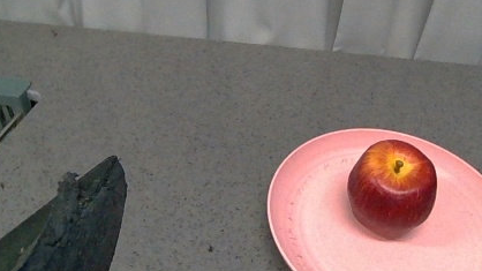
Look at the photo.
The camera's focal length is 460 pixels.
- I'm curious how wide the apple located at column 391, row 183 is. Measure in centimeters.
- My estimate is 8.2 cm.
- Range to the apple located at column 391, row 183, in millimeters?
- 392 mm or so.
